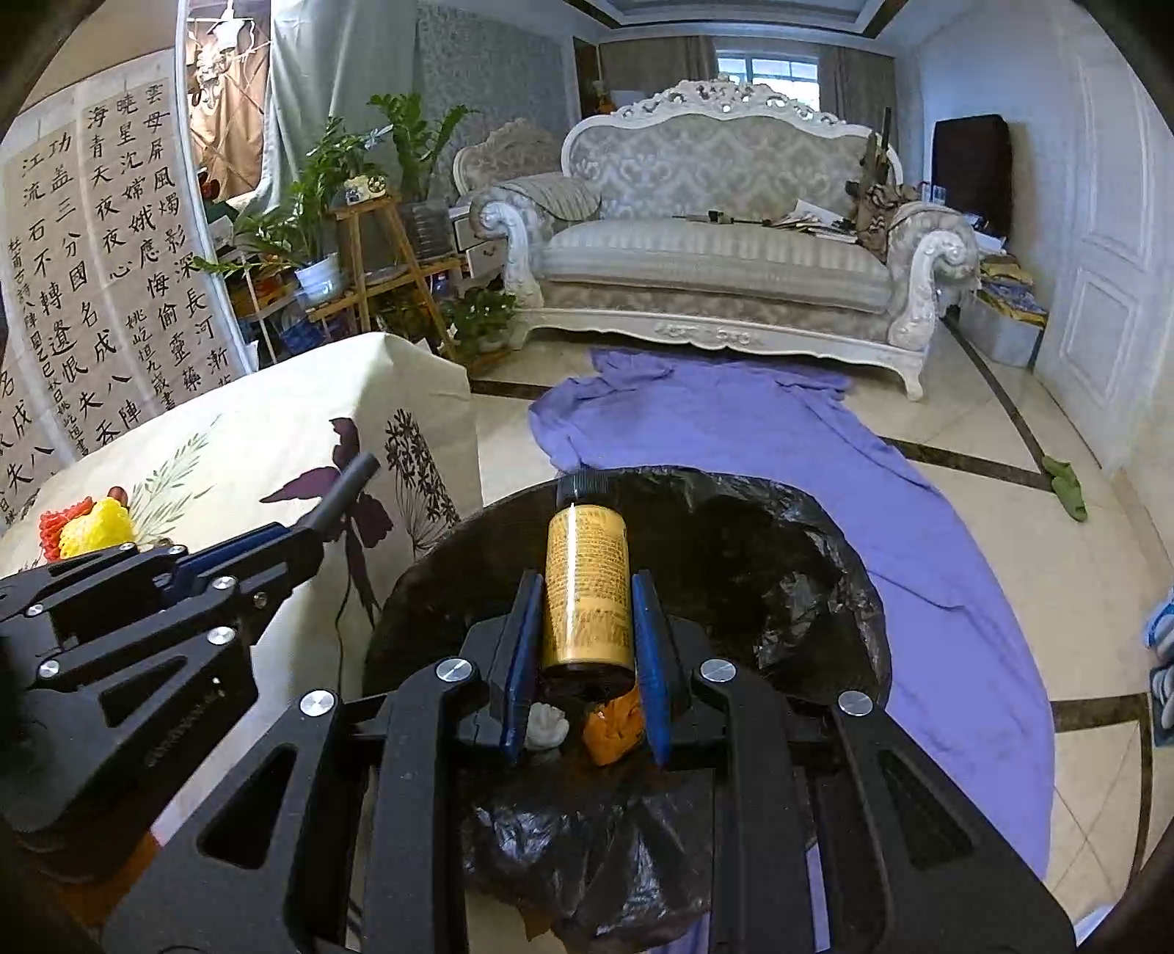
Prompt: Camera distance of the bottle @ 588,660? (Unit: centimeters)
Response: 9.8 cm.

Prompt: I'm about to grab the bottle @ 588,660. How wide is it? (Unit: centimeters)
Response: 2.2 cm.

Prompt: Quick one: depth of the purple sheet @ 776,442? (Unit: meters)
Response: 1.208 m.

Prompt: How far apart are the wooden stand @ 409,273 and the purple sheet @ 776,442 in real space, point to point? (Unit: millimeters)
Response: 1254 mm.

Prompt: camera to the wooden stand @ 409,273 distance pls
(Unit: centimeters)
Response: 129.5 cm.

